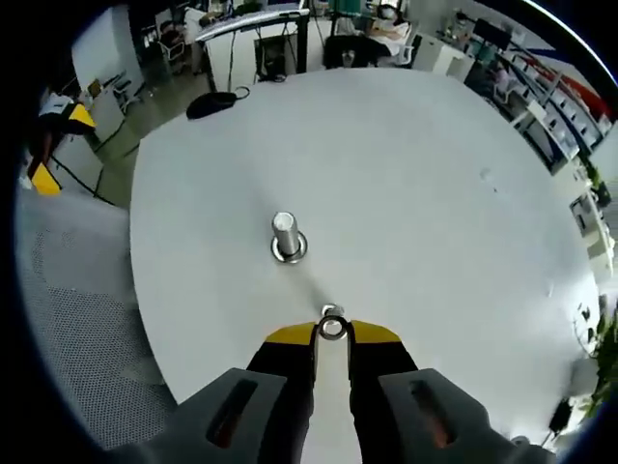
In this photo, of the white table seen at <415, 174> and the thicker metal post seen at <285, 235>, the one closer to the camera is the thicker metal post.
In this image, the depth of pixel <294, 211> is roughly 0.232 m.
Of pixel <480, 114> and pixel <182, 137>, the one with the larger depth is pixel <480, 114>.
